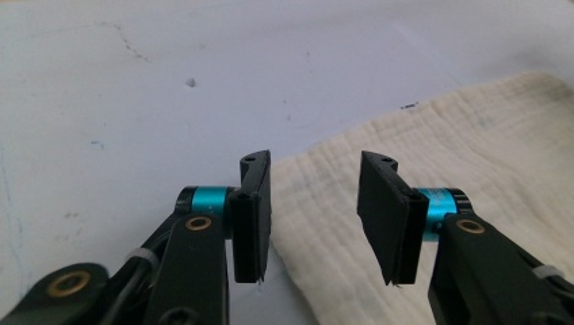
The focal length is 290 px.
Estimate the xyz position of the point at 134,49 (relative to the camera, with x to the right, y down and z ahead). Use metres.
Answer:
(-0.089, -0.066, 0.171)

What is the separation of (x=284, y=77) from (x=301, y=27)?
0.194 ft

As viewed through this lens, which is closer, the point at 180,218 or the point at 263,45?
the point at 180,218

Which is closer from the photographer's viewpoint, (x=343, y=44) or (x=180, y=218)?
(x=180, y=218)

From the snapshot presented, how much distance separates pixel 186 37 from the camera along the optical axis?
0.186m

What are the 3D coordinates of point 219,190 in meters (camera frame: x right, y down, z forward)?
(-0.019, 0.008, 0.084)

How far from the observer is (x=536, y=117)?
227 mm

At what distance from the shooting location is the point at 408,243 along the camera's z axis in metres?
0.072

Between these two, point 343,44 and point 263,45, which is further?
point 343,44

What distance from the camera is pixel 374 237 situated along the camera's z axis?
0.288 ft

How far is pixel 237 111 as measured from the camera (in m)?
0.163

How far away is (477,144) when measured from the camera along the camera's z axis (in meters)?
0.194

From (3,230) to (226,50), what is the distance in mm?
142

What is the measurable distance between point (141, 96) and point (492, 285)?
0.163 meters

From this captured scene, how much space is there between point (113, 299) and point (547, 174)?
0.249m

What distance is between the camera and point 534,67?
0.270m

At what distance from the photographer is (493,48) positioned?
10.74 inches

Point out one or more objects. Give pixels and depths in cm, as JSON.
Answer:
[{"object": "cloth", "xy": [433, 148], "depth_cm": 18.2}]
